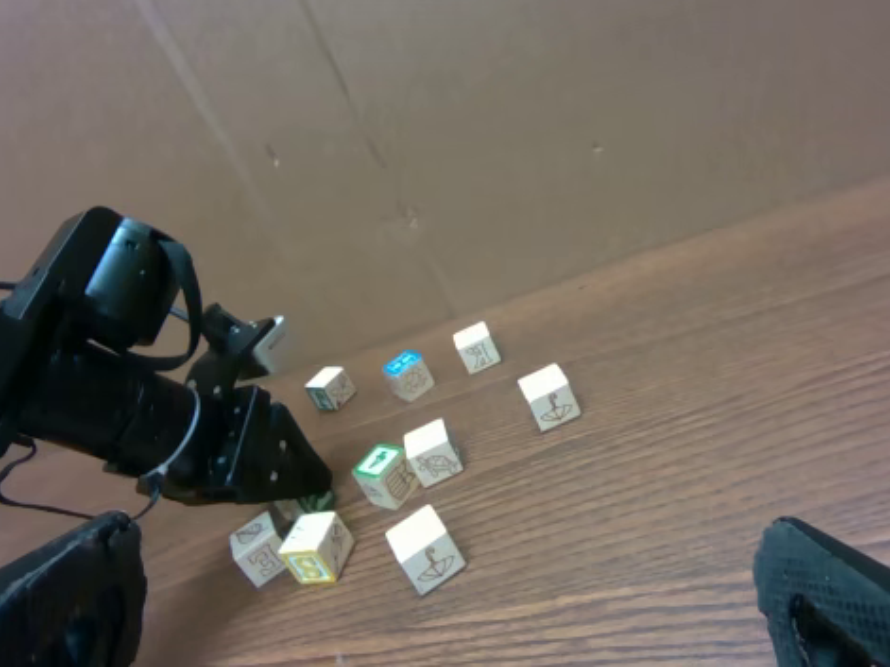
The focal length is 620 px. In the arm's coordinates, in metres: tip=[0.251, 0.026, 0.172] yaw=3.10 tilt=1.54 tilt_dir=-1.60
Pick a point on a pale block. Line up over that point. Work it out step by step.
Pale block: at (429, 560)
Spot straight below the gripper: below the image
Offset right in the image ≈ -0.094 m
Offset up in the image ≈ 0.170 m
Image right, in the arm's axes = (cos(yaw), sin(yaw)) = (cos(3.10), sin(3.10)) = (-0.999, 0.042)
Image up, in the arm's axes = (-sin(yaw), cos(yaw)) = (-0.042, -0.999)
Move = offset right × image right + offset up × image up = -0.094 × (-0.999, 0.042) + 0.170 × (-0.042, -0.999) = (0.087, -0.174) m
Goal = tip + move = (0.251, 0.026) + (0.087, -0.174) = (0.338, -0.148) m
Length of the move = √(0.087² + (-0.174)²) = 0.195 m
Lined up before the move (within 0.02 m)? 0.195 ≥ 0.02, so no
